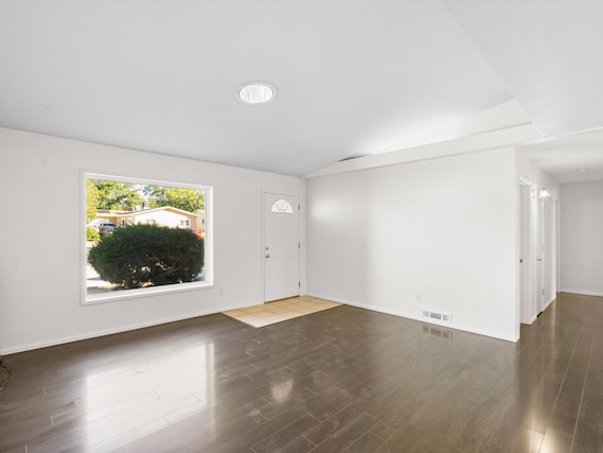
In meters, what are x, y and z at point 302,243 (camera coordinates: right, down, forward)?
(0.01, 0.35, 6.45)

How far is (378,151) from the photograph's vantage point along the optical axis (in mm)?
5088

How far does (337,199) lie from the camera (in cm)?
591

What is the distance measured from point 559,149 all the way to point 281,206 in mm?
4160

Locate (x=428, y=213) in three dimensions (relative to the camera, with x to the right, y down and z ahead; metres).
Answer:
(1.85, -0.18, 4.70)

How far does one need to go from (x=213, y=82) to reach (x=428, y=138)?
308 centimetres

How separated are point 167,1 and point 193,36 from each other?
34 cm

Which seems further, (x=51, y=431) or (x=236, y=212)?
(x=236, y=212)

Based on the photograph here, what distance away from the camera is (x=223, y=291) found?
516 centimetres

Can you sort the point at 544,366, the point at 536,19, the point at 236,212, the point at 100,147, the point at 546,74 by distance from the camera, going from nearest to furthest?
the point at 536,19 → the point at 546,74 → the point at 544,366 → the point at 100,147 → the point at 236,212

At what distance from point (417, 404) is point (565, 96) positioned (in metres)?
2.51

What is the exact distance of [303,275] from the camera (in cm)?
650

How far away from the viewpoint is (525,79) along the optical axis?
81.0 inches

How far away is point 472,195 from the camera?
4.28 meters

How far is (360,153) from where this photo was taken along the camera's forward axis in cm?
525

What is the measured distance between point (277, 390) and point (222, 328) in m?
1.86

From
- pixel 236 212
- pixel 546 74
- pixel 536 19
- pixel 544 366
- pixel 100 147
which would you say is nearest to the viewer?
pixel 536 19

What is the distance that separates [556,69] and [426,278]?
3292 millimetres

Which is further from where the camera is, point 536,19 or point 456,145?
point 456,145

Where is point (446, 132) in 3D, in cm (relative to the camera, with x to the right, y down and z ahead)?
(195, -127, 435)

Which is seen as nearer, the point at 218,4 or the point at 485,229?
the point at 218,4

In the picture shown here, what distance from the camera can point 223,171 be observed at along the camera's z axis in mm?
5156

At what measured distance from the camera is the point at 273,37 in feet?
7.92
